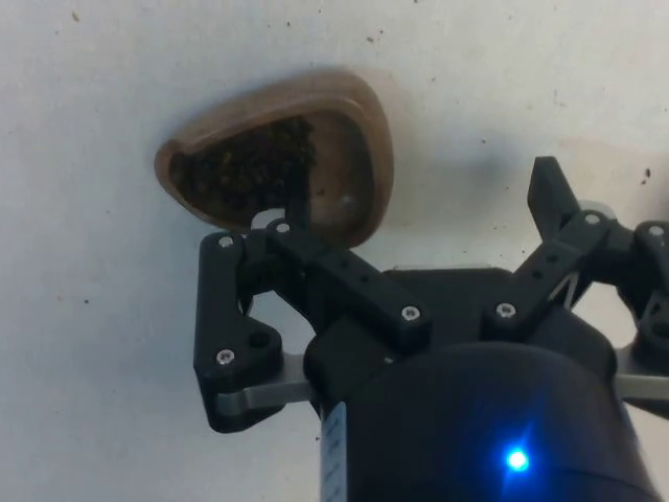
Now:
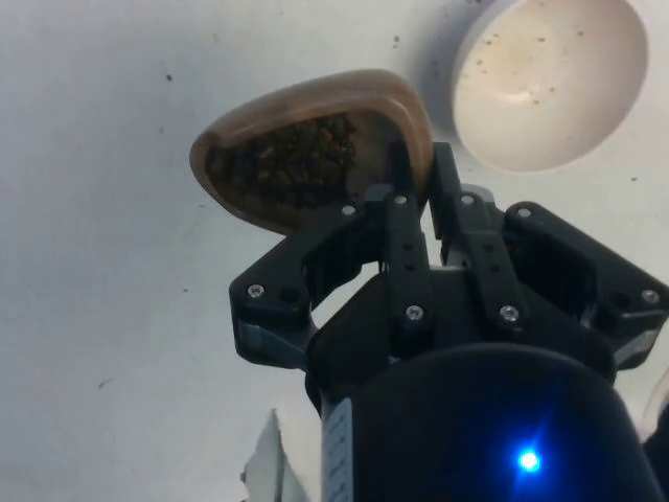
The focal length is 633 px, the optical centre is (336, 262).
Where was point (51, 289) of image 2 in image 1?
[146, 429]
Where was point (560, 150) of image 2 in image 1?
out of view
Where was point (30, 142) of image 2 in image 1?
[125, 282]
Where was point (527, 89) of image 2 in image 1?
out of view
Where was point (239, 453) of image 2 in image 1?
out of view
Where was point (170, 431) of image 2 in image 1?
out of view
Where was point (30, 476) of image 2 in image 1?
out of view
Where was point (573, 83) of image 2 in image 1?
out of view
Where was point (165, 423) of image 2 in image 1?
out of view
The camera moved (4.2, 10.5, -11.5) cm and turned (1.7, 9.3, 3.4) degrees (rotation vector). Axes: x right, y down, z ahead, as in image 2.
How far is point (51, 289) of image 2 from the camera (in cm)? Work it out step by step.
In image 1: (146, 429)
Lens distortion: small
With the camera's turn undone = (146, 429) rotated by (-1.7, -9.3, -3.4) degrees = (37, 476)
Parallax in y = 476 - 289 = 187 px
Pixels from centre = 476 - 262 = 214 px
Depth = (focal length × move down - pixels from centre × move ahead) / parallax = (633 × 10.5 - 214 × (-11.5)) / 187 = (6646.5 - (-2461)) / 187 = 9107.5 / 187 = 48.7 cm
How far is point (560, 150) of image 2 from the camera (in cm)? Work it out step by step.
In image 1: out of view, so can't triangulate
Estimated depth ≈ 41.5 cm
